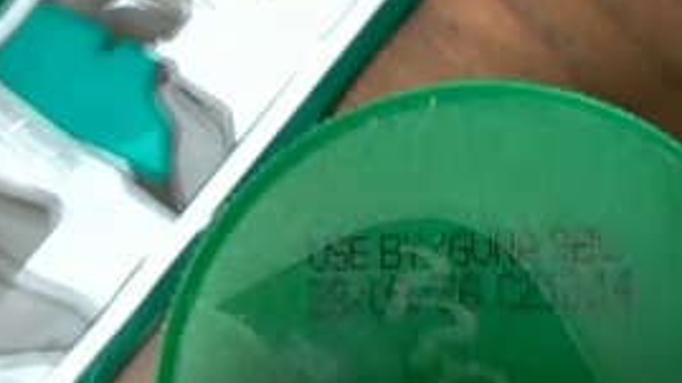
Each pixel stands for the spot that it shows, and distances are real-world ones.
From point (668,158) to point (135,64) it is 12.5 centimeters.
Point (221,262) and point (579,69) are 11.6 centimeters apart.
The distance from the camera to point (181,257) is 17.6 centimeters.
